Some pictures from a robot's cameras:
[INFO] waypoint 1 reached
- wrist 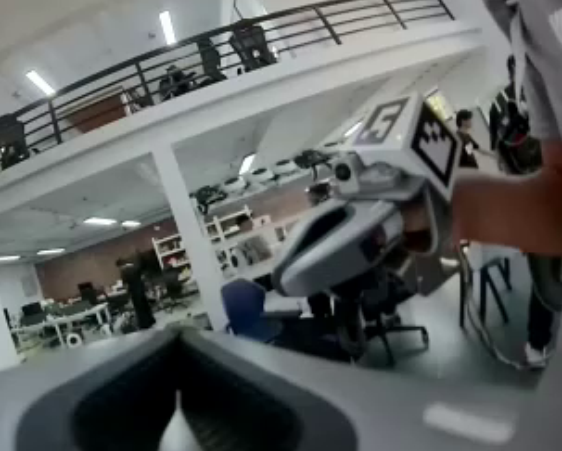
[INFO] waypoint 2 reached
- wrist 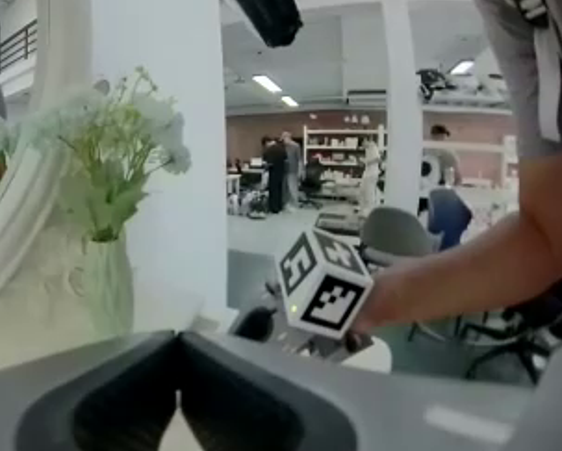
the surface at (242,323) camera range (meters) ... 0.35
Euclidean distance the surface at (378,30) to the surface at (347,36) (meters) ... 0.32
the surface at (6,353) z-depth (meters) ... 0.18
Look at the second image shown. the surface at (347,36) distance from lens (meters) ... 2.61
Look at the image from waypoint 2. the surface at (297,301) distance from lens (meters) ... 0.26
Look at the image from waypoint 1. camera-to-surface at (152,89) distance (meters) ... 2.77
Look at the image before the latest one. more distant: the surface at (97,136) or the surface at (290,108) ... surface at (290,108)
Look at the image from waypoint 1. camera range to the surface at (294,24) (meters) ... 3.22
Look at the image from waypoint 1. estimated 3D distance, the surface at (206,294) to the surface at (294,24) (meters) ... 3.40
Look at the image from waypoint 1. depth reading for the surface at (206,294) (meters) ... 2.70
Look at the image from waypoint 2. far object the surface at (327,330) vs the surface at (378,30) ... surface at (378,30)
